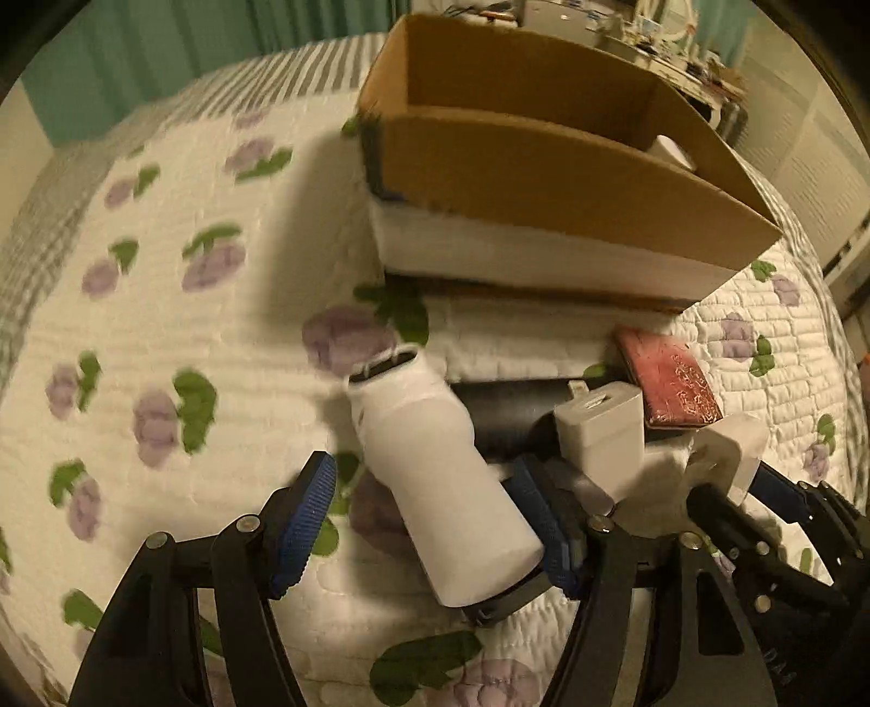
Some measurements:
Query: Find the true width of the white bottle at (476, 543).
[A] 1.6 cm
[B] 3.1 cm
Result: [B]
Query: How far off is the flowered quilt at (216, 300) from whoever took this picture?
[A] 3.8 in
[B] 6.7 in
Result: [B]
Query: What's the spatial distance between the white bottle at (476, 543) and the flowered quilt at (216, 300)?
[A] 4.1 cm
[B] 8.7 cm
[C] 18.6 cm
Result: [C]
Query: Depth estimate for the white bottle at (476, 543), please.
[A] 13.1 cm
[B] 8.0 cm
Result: [B]
